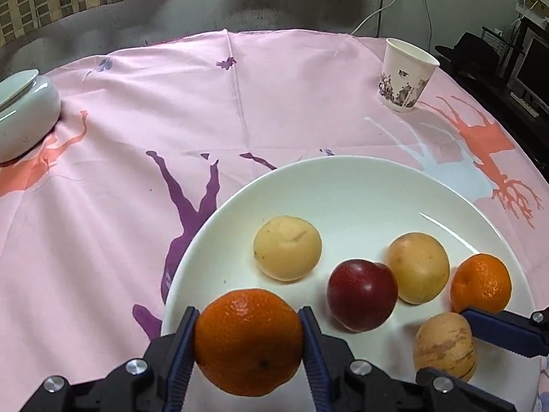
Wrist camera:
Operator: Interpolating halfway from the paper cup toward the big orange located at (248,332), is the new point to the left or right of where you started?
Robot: left
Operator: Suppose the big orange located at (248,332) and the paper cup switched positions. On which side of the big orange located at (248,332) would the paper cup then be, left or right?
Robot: left
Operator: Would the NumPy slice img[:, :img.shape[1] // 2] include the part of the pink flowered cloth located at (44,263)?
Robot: yes
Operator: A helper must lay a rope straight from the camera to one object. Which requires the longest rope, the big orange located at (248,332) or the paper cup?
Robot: the paper cup
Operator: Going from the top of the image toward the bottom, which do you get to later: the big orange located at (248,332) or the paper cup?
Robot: the big orange
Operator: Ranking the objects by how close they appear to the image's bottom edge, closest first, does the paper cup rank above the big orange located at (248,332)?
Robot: no
